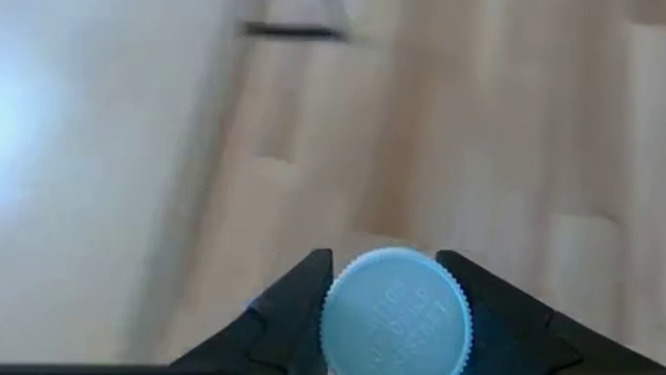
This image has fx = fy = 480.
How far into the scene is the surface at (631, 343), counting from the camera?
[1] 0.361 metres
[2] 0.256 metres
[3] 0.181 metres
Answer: [2]
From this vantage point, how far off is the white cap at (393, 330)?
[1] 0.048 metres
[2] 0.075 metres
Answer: [2]
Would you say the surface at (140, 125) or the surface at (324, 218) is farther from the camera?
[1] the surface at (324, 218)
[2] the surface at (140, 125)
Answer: [2]
